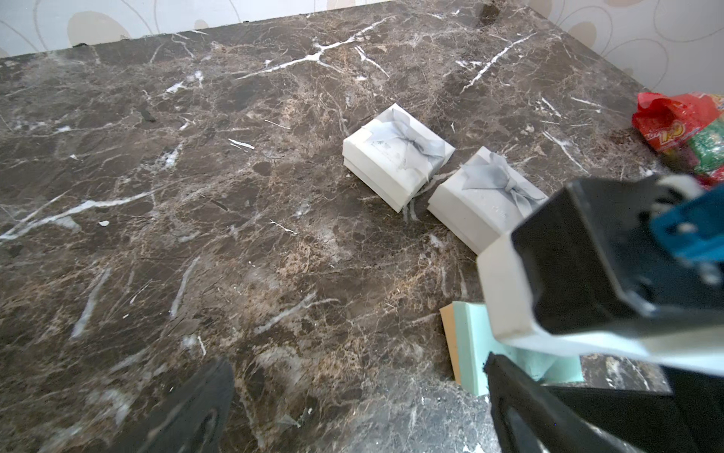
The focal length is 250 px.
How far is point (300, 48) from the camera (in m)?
0.329
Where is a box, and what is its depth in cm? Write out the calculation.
Pixel: (385, 159)
Edge pixels: (364, 125), (427, 181)
Size in the image = sqrt((427 - 364)^2 + (181 - 125)^2) = 84 px
True size: about 7.1 cm
Distance = focal length * true size / size in the image = 250 * 7.1 / 84 = 21.1 cm
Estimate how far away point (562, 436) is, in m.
0.062
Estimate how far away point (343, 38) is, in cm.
35.7
